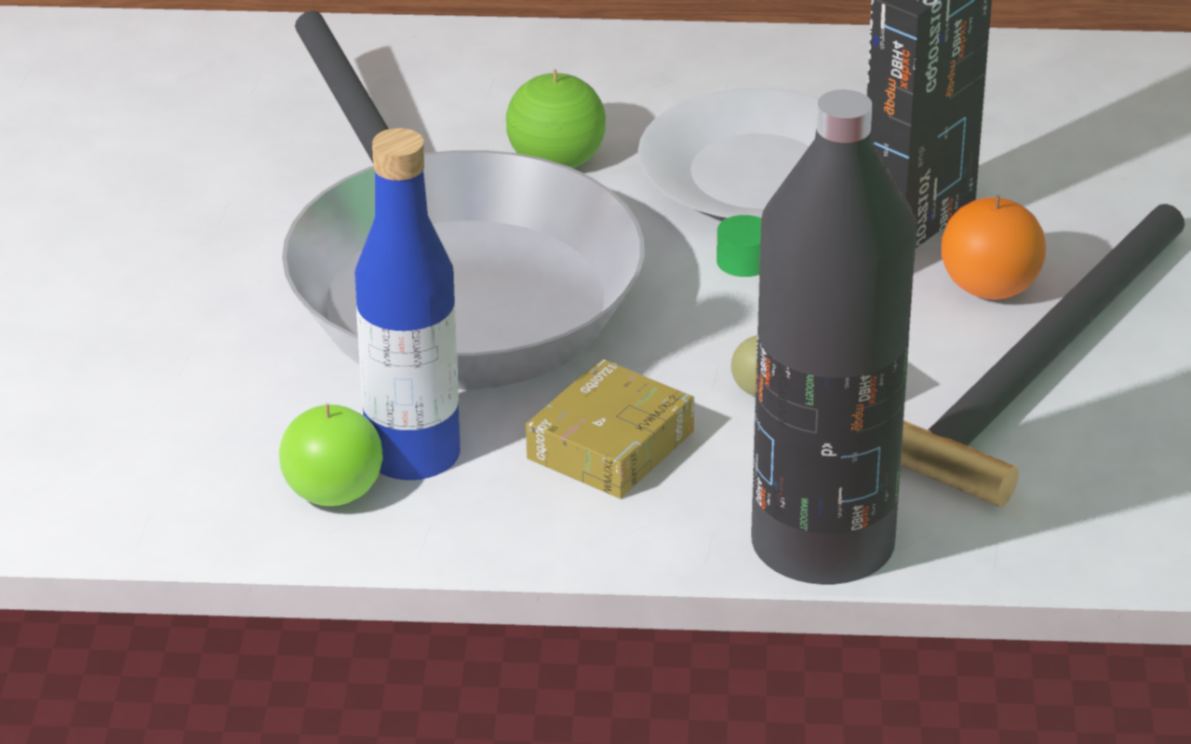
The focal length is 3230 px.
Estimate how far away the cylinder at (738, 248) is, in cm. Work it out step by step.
Real size ≈ 4.3 cm
Endpoints: (738, 215), (738, 276)
Size in the image = 276 - 215 = 61 px
Depth = focal length · real size / size in the image = 3230 · 4.3 / 61 = 227.7 cm
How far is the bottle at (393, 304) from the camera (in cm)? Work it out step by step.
Real size ≈ 5.9 cm
Endpoints: (357, 306), (454, 302)
Size in the image = √((454 - 357)² + (306 - 302)²) = 97 px
Depth = focal length · real size / size in the image = 3230 · 5.9 / 97 = 196.5 cm
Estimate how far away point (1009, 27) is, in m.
2.548
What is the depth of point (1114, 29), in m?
2.544
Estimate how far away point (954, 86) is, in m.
2.165
